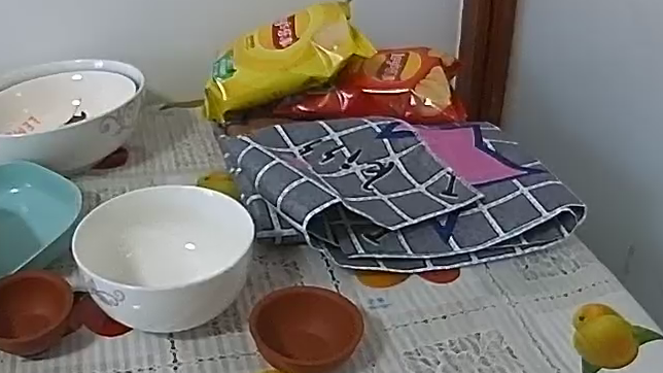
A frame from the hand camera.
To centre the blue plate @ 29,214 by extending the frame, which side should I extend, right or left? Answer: Left
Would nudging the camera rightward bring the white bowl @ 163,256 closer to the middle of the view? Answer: No
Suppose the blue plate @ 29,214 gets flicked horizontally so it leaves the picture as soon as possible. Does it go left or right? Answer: Left
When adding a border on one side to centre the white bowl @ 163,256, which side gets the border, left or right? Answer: Left
